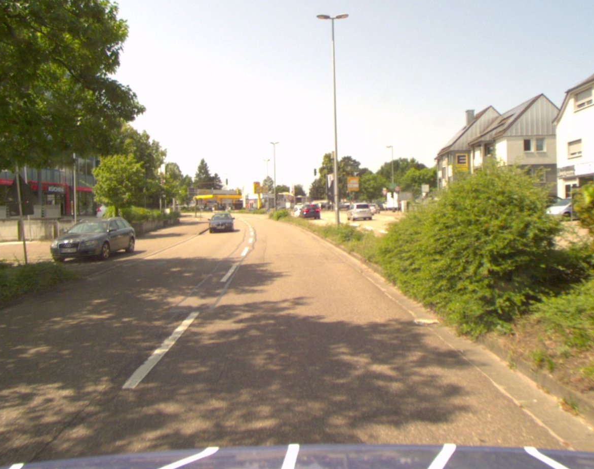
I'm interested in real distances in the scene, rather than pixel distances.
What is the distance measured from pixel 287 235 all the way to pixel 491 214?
20387mm

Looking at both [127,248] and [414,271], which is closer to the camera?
[414,271]

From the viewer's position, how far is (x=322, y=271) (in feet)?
38.8

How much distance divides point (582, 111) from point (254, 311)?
3561cm

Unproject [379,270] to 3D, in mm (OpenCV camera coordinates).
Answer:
(1667, 729, 9479)

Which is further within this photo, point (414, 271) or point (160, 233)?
point (160, 233)

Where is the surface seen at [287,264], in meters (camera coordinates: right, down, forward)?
(-0.31, 0.88, 13.82)

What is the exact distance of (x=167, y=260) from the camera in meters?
16.3

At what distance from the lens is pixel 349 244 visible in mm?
16756

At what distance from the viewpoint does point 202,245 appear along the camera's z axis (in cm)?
2211

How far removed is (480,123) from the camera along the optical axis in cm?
5739

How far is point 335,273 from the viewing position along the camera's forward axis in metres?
11.5

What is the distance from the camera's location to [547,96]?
153ft

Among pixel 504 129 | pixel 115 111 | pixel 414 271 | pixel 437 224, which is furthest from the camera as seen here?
pixel 504 129

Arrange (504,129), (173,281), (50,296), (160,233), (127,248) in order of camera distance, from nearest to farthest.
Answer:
(50,296), (173,281), (127,248), (160,233), (504,129)

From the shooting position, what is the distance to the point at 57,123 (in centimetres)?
1242

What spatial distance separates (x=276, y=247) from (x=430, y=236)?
1320cm

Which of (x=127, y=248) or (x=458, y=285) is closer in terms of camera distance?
(x=458, y=285)

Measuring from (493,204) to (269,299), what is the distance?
4.44m

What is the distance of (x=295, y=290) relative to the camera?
380 inches

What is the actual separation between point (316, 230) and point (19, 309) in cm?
1897

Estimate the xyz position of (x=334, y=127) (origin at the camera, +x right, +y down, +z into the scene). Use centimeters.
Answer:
(173, -499, 2126)

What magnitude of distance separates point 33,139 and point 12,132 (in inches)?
21.3
